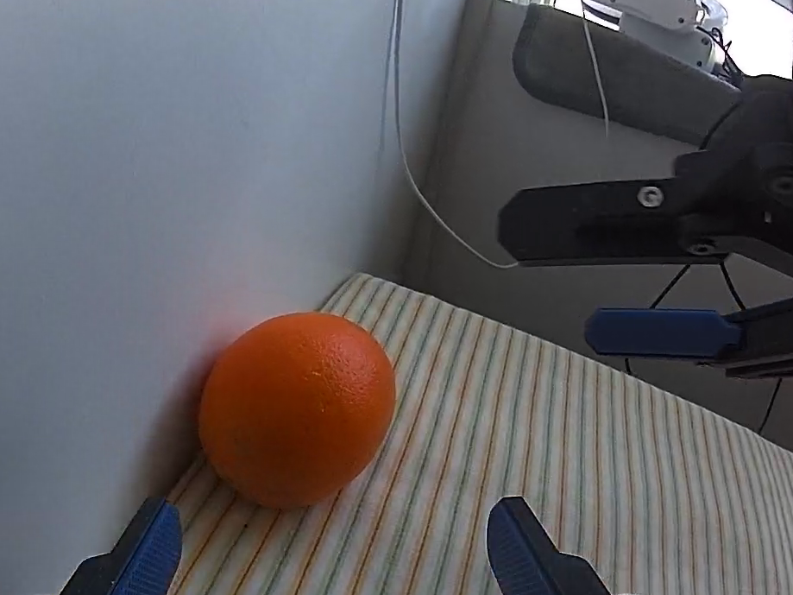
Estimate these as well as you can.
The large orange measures 7.0 centimetres across.
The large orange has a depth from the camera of 16.5 centimetres.
